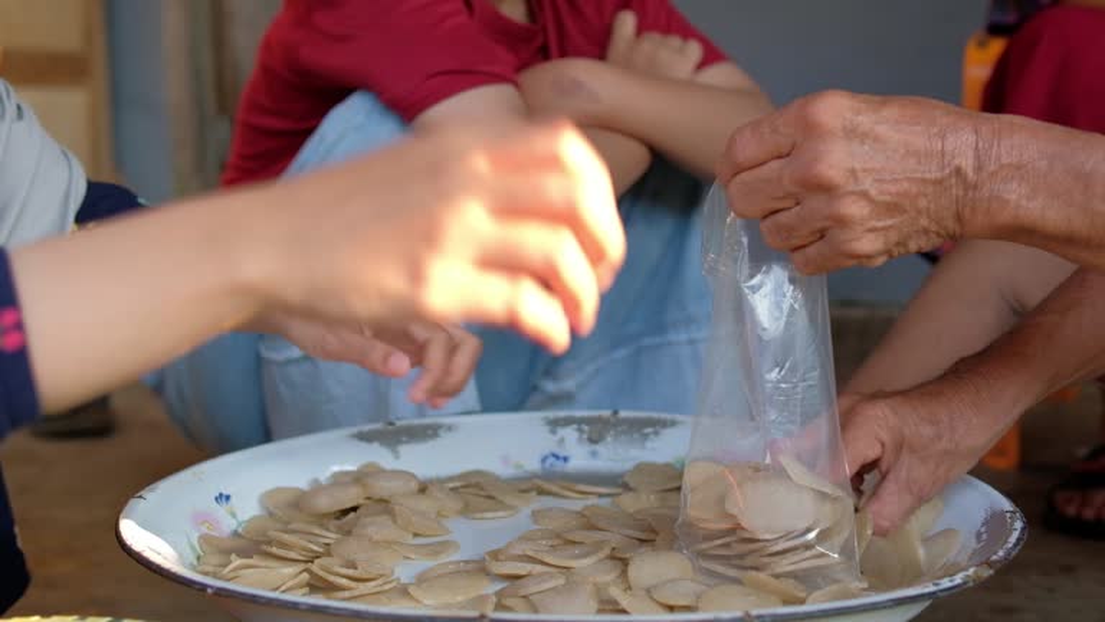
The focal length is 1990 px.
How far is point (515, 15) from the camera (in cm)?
184.0
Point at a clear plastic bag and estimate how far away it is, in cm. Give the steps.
Position in the image: (767, 424)
Opposite edges: (721, 190), (779, 588)
Size in the image = √((779 - 721)² + (588 - 190)²) = 402 px
True size ≈ 25.0 cm
Distance from the camera = focal length × true size / size in the image = 1990 × 25.0 / 402 = 123.8 cm
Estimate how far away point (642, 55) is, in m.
1.825
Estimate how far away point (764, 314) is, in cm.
124.1
